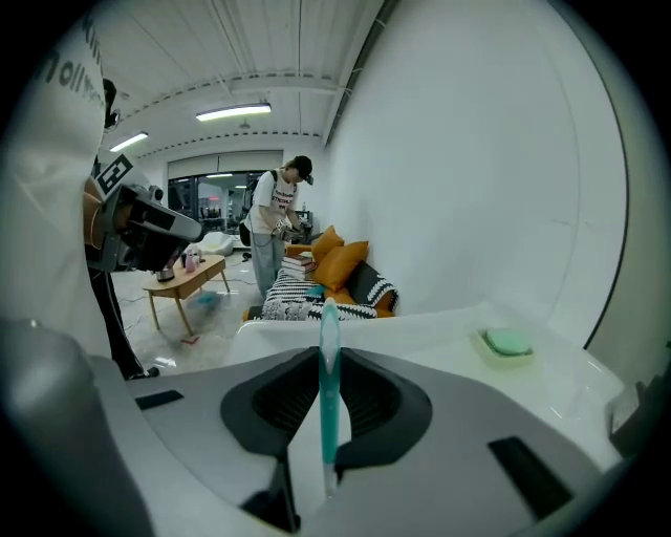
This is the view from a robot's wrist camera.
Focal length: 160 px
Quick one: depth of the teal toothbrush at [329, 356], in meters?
0.103 meters or so.

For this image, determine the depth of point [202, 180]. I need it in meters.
Looks like 3.190 meters.

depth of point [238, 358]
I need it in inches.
5.7 inches from the camera.

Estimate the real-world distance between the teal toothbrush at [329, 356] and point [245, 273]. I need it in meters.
About 2.620 meters apart.

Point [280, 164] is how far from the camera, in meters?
That's 3.303 meters.

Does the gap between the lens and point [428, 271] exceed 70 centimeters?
no

